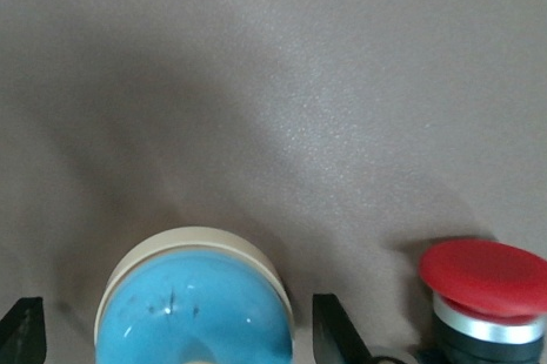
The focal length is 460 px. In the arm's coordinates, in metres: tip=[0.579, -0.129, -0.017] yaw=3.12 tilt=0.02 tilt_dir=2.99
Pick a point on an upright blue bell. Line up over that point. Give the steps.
Upright blue bell: pixel (193, 323)
Where the gripper would land: (178, 303)
Offset right in the image ~ 0.006 m
Offset up in the image ~ 0.016 m, after correcting for the viewing angle (in raw pixels, the point is below the landing spot)
Image right, in the arm's axes = (cos(yaw), sin(yaw)) = (cos(3.12), sin(3.12)) = (-1.000, 0.022)
Image up, in the arm's axes = (-sin(yaw), cos(yaw)) = (-0.022, -1.000)
Move = offset right * image right + offset up * image up = 0.006 * (-1.000, 0.022) + 0.016 * (-0.022, -1.000) = (-0.006, -0.016) m
Target = tip + move = (0.579, -0.129) + (-0.006, -0.016) = (0.573, -0.145) m
Distance to move = sqrt((-0.006)**2 + (-0.016)**2) = 0.017 m
Already lined up (within 0.02 m)? 0.017 < 0.02, so yes
